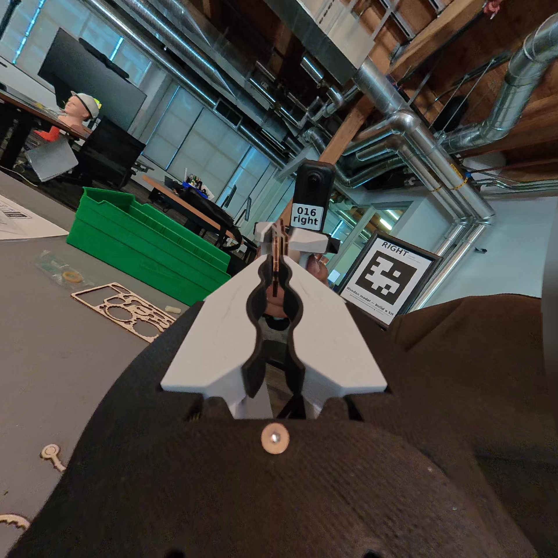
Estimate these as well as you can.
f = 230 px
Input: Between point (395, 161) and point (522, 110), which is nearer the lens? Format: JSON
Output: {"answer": "point (522, 110)"}
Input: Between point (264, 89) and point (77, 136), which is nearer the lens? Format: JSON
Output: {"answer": "point (77, 136)"}
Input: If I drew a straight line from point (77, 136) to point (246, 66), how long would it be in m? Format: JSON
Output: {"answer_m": 2.93}
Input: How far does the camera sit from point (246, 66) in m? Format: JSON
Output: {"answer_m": 3.85}
